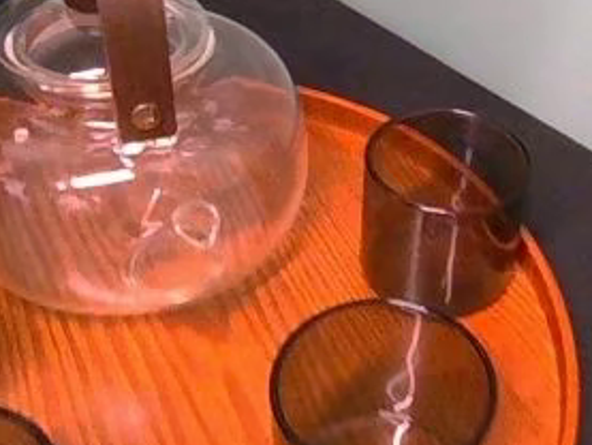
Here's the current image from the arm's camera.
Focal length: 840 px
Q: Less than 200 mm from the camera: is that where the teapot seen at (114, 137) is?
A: No.
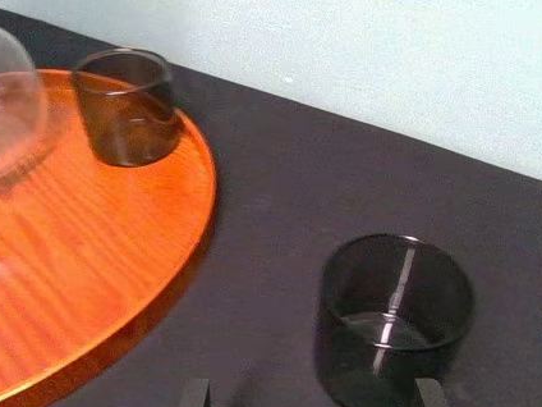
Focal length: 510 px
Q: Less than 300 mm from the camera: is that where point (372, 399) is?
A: Yes.
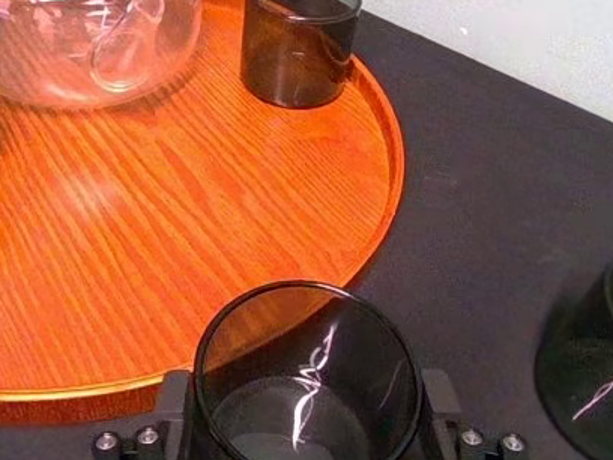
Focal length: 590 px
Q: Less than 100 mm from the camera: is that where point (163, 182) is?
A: No.
